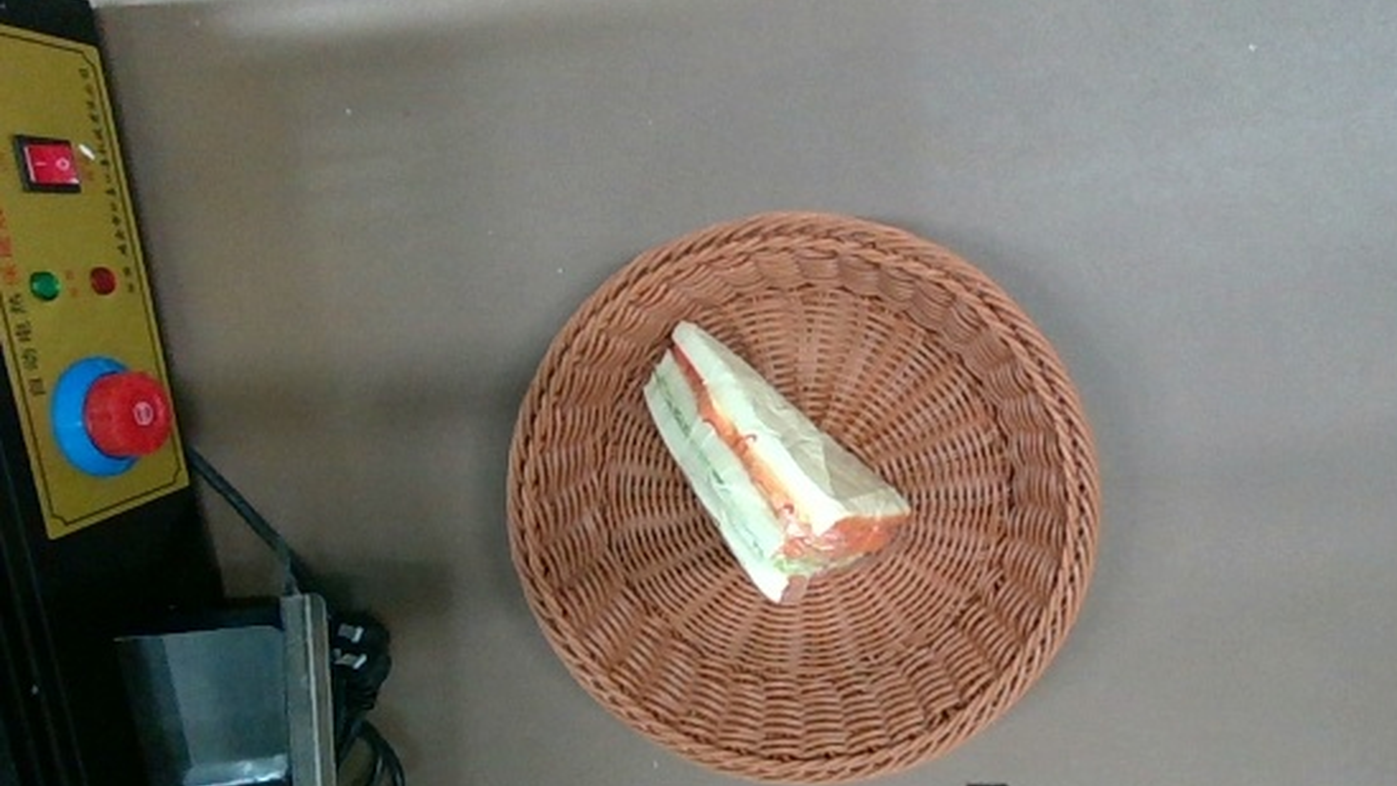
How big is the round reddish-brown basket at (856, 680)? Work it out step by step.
True span ≈ 29.0 cm
Opposite edges: (510, 498), (1098, 498)
Apparent span = 1098 - 510 = 588 px
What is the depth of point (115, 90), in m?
0.516
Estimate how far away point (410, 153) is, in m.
0.517
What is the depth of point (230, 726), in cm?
52.1
